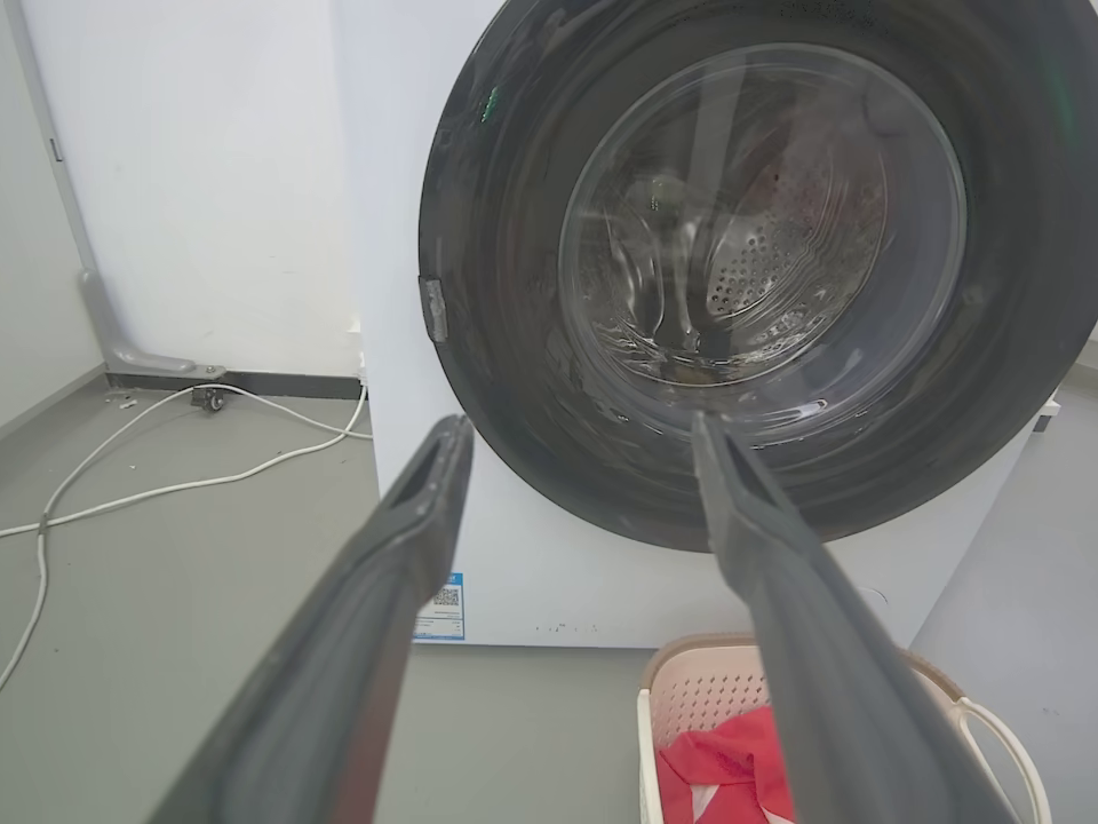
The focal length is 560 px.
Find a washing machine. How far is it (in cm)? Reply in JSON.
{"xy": [753, 210], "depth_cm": 46.0}
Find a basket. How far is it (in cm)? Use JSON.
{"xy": [702, 688], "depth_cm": 55.5}
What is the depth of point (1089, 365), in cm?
146.0
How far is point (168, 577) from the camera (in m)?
0.742
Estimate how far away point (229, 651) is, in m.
0.653
